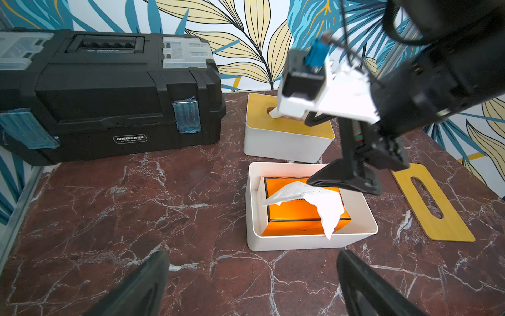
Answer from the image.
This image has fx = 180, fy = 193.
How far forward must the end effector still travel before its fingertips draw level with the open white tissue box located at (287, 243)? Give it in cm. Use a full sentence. Ignoring sideways offset, the open white tissue box located at (287, 243) is ahead of the fingertips along the tool axis by 15.1 centimetres.
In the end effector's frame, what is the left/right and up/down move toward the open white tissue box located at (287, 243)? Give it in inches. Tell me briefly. Shift 2.4 inches right and 7.1 inches down.
